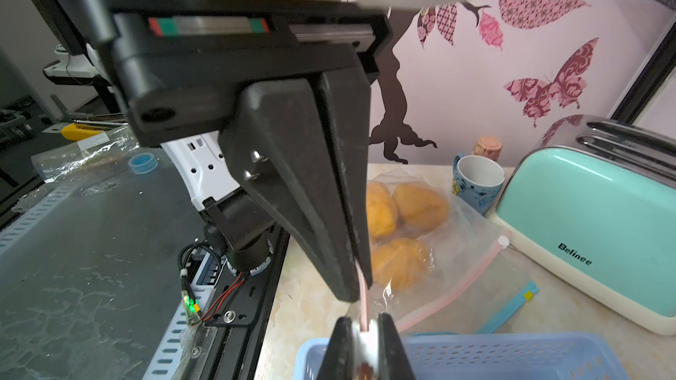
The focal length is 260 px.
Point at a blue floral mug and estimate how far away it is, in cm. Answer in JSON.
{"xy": [477, 172], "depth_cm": 49.2}
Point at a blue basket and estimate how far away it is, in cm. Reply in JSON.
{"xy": [550, 377], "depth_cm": 32.9}
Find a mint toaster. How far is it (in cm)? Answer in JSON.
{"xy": [618, 204], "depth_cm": 33.3}
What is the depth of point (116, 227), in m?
0.475
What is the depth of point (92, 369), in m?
0.324
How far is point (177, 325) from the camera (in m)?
0.364
